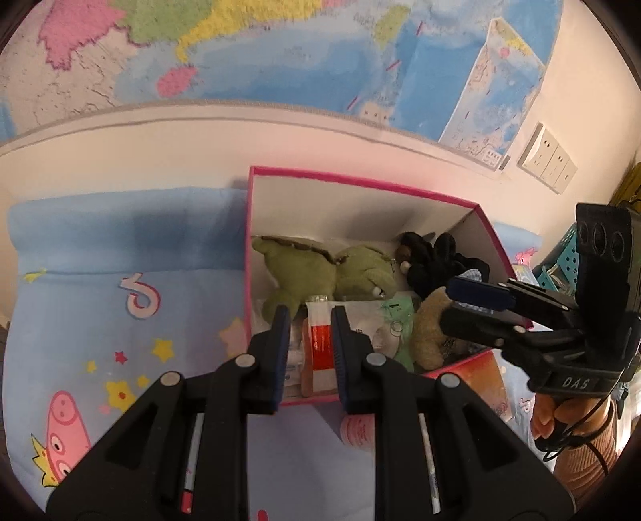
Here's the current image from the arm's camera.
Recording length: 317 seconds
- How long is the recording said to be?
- 317 seconds
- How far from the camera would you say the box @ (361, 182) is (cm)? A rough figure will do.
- The box @ (361, 182) is at a depth of 22cm.
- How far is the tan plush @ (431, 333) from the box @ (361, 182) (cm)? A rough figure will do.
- The estimated distance from the box @ (361, 182) to the tan plush @ (431, 333) is 16cm.
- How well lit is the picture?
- It is fairly bright overall, with some shadow inside the box.
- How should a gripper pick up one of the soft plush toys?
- Squeeze gently around its body
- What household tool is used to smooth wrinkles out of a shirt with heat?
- An iron
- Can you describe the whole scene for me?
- A pink-edged open box holding soft toys and a few packaged items sits on a light blue cartoon-print sheet. Black gripper jaws reach in from the bottom, and another black device with a person's hand is at the right. A colorful map hangs on the pale wall behind.
